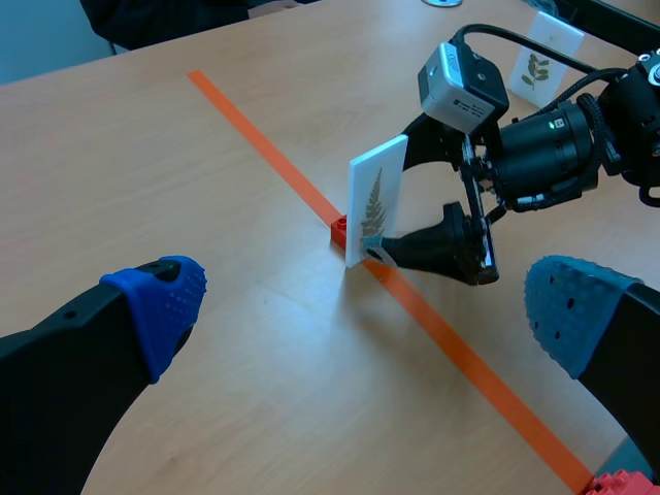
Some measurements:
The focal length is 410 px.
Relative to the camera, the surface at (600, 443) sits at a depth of 28.3 cm.
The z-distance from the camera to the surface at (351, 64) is 53.5 cm.
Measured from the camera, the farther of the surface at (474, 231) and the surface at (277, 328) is the surface at (277, 328).
